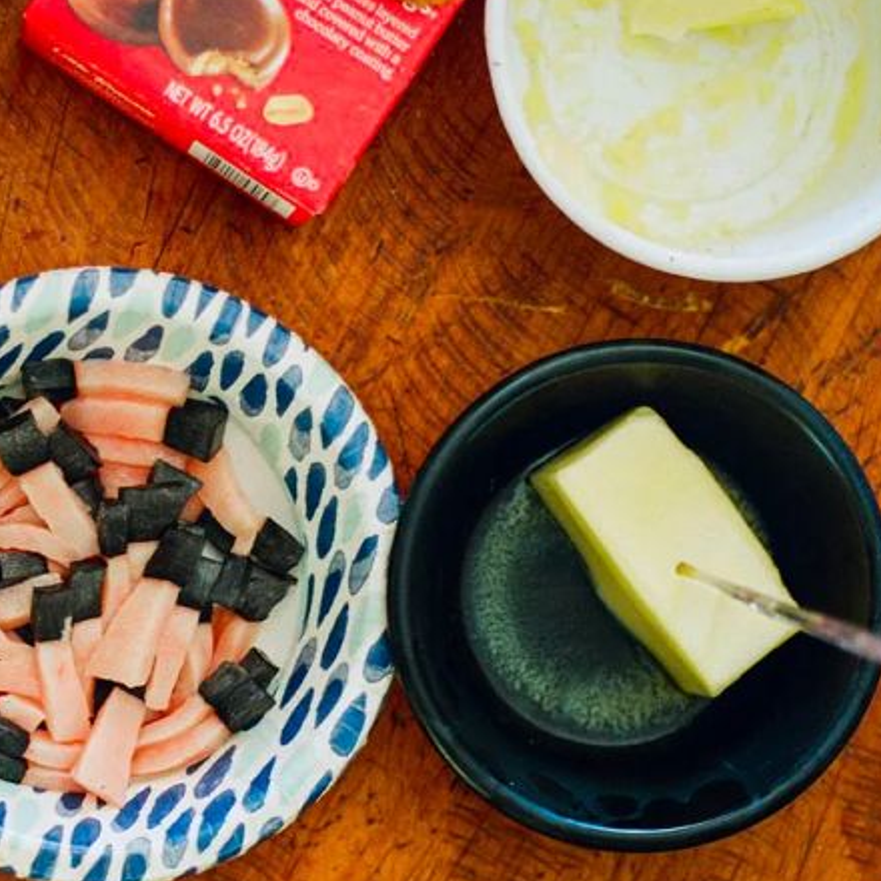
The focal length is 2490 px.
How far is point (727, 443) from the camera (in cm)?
70.1
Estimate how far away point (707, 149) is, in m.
0.730
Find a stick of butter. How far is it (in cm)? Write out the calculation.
Position in the image: (649, 541)
Endpoints: (591, 437), (745, 669)
Apparent size = √((745 - 591)² + (669 - 437)²) = 278 px
Real size ≈ 7.6 cm
Distance = focal length · real size / apparent size = 2490 · 7.6 / 278 = 68.1 cm
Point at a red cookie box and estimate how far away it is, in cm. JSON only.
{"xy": [231, 45], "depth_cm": 69.0}
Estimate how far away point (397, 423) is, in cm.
72.2
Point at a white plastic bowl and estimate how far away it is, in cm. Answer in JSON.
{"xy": [875, 7], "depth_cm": 72.6}
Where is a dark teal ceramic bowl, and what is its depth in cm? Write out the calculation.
Position in the image: (713, 733)
Endpoints: (585, 845), (705, 349)
Apparent size = √((705 - 585)² + (845 - 349)²) = 510 px
Real size ≈ 14.0 cm
Distance = focal length · real size / apparent size = 2490 · 14.0 / 510 = 68.4 cm
